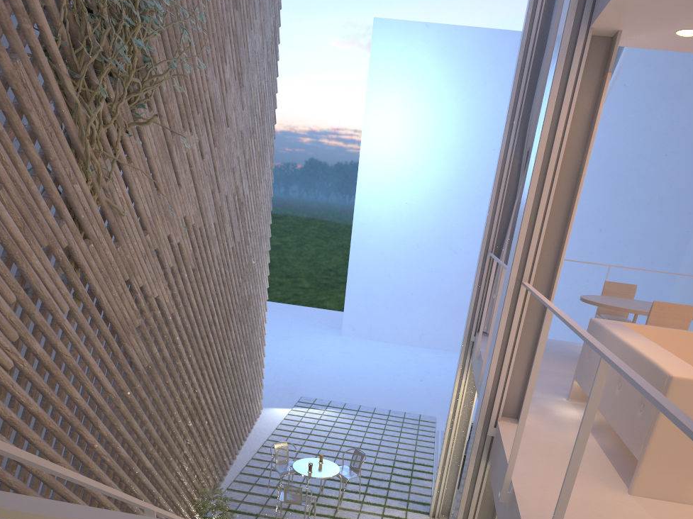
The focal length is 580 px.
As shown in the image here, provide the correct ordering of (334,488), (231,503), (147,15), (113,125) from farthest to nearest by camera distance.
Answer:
(334,488) → (231,503) → (147,15) → (113,125)

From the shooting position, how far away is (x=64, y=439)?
1.89 meters

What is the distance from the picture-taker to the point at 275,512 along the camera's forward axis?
386 centimetres

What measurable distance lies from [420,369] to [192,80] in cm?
611

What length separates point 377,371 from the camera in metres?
8.26

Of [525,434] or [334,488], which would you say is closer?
[525,434]

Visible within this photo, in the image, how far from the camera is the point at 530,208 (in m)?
2.04

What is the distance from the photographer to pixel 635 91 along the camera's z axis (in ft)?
31.5

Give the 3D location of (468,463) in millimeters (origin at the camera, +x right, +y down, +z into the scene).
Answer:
(468, 730, 2120)

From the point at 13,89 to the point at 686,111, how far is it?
963 cm

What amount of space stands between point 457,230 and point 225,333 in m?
6.45

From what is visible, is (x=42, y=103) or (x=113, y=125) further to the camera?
(x=113, y=125)

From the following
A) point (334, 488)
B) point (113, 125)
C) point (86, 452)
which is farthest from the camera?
point (334, 488)

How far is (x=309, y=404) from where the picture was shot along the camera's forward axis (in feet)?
21.1

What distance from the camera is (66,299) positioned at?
197 centimetres

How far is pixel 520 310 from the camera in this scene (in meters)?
2.06

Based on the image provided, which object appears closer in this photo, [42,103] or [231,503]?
[42,103]

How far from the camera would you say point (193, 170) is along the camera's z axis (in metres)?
3.39

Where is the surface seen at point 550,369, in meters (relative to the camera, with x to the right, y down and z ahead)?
(1.07, 0.54, 3.07)

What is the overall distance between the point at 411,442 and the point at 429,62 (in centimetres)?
620

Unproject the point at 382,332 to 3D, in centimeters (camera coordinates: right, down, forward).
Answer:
(62, 119, 1033)

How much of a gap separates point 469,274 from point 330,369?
10.3 feet

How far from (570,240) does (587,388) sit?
800cm
